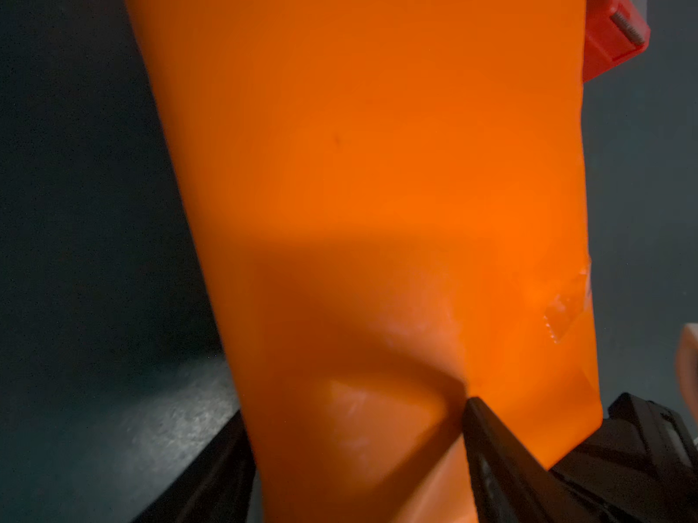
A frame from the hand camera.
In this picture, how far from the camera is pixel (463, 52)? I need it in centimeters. approximately 7.0 centimeters
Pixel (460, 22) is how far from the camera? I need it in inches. approximately 2.7 inches
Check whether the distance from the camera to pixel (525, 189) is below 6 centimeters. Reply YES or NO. NO
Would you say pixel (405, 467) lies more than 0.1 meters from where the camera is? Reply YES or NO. NO
